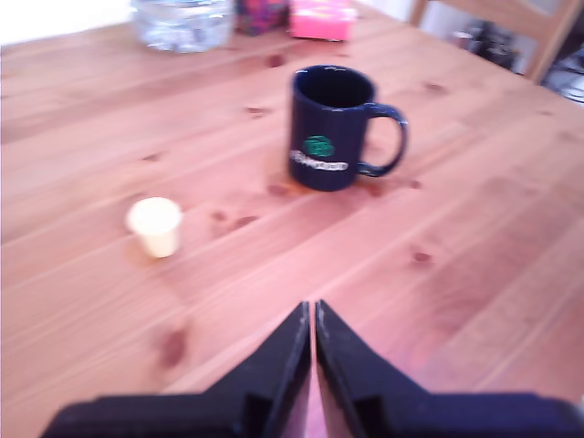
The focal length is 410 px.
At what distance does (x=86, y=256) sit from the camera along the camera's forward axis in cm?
34.5

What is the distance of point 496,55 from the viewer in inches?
51.28

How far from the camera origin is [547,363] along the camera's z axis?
31.3 cm

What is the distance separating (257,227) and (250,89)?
249 millimetres

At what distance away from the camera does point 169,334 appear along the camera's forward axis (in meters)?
0.304

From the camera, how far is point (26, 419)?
25.7cm

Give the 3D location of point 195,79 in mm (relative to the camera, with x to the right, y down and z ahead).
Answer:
(-133, -192, 555)

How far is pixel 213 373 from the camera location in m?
0.287

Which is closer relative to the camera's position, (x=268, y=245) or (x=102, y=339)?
(x=102, y=339)

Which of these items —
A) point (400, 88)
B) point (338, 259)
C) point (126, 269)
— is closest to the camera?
point (126, 269)

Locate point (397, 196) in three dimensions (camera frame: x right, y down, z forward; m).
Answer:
(0.107, -0.027, 0.430)

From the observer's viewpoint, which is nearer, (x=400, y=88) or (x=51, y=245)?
(x=51, y=245)

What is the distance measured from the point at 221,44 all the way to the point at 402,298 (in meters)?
0.485

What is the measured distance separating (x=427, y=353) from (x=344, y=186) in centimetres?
18.6

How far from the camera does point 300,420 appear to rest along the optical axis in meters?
0.096

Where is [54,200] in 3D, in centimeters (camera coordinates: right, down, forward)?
(-22.3, -2.0, 38.4)

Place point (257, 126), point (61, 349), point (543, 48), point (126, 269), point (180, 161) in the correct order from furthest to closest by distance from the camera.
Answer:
point (543, 48) > point (257, 126) > point (180, 161) > point (126, 269) > point (61, 349)

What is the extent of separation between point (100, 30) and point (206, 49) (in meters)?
0.170

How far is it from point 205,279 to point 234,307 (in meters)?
0.036

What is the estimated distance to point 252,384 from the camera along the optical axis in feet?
0.262

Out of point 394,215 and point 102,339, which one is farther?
point 394,215

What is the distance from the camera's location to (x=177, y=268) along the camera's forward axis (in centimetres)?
34.4
